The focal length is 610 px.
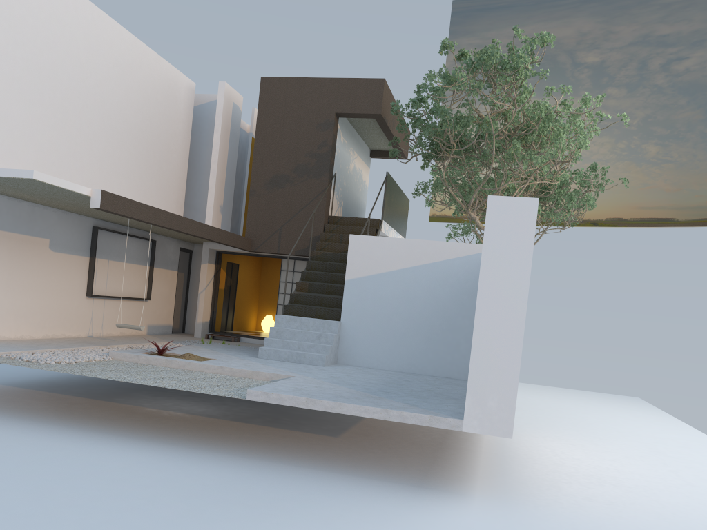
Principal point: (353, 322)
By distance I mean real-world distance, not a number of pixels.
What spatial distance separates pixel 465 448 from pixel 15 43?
879 centimetres

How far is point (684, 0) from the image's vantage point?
20.4 meters

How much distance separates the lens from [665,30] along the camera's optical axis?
67.9ft

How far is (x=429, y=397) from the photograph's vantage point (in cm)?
744

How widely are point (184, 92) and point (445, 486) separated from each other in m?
11.0

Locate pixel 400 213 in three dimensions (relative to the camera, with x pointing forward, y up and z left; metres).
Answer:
(14.91, 2.67, -1.14)

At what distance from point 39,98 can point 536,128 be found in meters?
8.45

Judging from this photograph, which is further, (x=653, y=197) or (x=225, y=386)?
(x=653, y=197)

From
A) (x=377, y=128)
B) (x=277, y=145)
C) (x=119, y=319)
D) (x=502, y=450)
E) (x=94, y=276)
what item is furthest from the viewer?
(x=377, y=128)

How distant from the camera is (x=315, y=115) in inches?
506

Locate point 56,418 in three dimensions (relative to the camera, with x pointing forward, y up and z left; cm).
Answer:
(758, -119, 370)

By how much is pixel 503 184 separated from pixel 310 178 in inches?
159

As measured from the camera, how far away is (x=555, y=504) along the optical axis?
6134mm

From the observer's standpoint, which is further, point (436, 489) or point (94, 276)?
point (94, 276)

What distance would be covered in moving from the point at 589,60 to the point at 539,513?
2101 cm

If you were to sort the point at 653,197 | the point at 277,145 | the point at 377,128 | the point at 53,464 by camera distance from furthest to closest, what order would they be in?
the point at 653,197 > the point at 377,128 > the point at 277,145 > the point at 53,464

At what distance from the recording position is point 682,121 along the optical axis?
2024 cm

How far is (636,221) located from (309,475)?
735 inches

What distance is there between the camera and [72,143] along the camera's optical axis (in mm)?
10371

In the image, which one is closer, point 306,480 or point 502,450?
point 306,480

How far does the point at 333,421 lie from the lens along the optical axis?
30.2 ft

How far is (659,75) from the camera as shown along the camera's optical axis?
68.1 ft

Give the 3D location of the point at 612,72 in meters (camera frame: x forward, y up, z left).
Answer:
(21.68, 8.91, -9.22)
